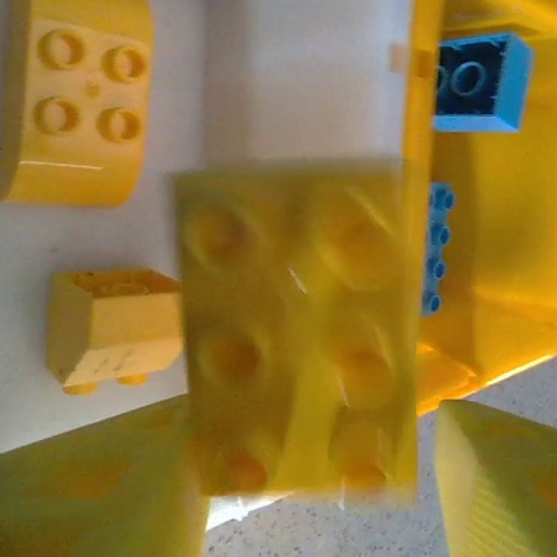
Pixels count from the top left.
If you push the small yellow brick at (114, 326) sideways from its right side, as seen from the camera, does it move away from the gripper or toward the gripper?
A. away from the gripper B. toward the gripper

A. away from the gripper

Suppose the image is mirrored top-to-bottom; is the small yellow brick at (114, 326) then positioned lower in it than the curved yellow brick at (80, 98)?
A. no B. yes

A. no

